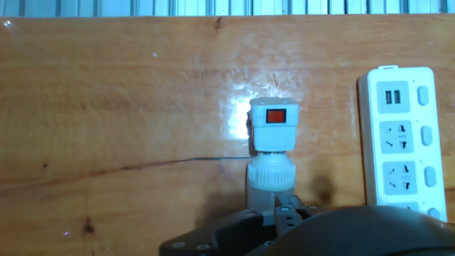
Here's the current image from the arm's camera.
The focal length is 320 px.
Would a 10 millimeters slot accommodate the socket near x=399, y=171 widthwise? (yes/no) no
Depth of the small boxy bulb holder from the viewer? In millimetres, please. 309 millimeters
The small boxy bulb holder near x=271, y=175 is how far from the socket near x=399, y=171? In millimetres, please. 135 millimeters
